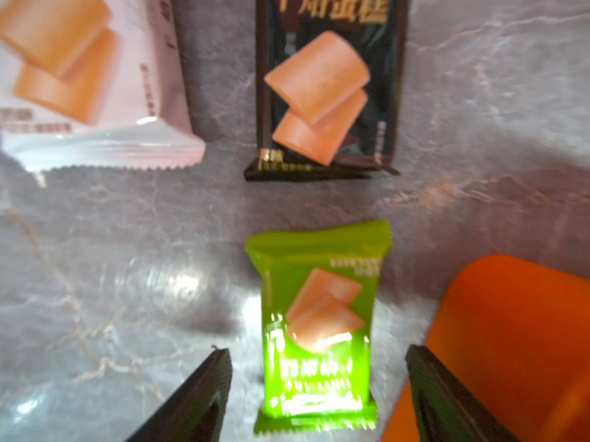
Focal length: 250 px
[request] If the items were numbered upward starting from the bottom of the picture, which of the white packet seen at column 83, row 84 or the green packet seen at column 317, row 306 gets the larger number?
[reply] The white packet.
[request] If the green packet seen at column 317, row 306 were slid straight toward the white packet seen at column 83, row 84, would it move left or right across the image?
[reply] Left.
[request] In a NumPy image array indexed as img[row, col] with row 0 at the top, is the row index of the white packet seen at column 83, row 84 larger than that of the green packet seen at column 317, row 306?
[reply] No.
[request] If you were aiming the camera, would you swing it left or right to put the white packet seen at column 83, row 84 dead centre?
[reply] Left.
